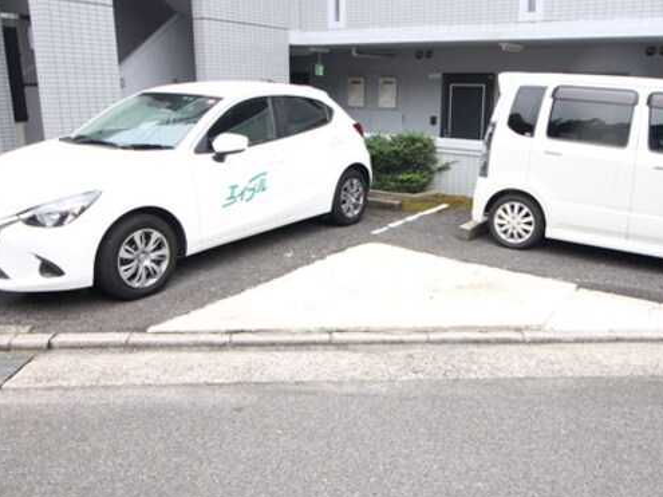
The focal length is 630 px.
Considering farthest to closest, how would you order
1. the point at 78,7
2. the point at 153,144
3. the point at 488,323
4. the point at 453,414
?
the point at 78,7
the point at 153,144
the point at 488,323
the point at 453,414

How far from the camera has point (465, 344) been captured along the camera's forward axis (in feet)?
15.6

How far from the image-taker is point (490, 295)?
18.4ft

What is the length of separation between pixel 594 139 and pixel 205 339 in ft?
14.2

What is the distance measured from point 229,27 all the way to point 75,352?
682 centimetres

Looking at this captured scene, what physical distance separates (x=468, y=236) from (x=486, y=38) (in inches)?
145

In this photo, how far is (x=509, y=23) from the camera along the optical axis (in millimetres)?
9062

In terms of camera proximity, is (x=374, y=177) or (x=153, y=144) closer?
(x=153, y=144)

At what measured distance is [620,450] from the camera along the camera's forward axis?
10.8 feet

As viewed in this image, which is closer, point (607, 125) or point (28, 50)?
point (607, 125)

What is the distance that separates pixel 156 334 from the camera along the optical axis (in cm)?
491

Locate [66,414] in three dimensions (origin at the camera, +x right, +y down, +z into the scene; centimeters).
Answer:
(-156, 98, 390)

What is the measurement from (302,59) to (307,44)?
9.30 ft

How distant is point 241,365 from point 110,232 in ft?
5.53

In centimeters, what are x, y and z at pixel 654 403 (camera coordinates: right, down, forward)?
(204, 98, 380)

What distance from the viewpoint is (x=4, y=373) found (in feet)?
14.7

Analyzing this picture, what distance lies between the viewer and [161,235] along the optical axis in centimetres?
564

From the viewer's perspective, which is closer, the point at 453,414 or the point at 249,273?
the point at 453,414

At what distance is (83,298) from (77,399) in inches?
69.1

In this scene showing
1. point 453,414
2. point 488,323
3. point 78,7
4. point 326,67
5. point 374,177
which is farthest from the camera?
point 326,67

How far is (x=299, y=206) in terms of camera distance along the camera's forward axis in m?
7.08

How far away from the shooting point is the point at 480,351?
4.63 m

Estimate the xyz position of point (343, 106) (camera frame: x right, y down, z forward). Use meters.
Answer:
(0.29, -3.03, 13.36)
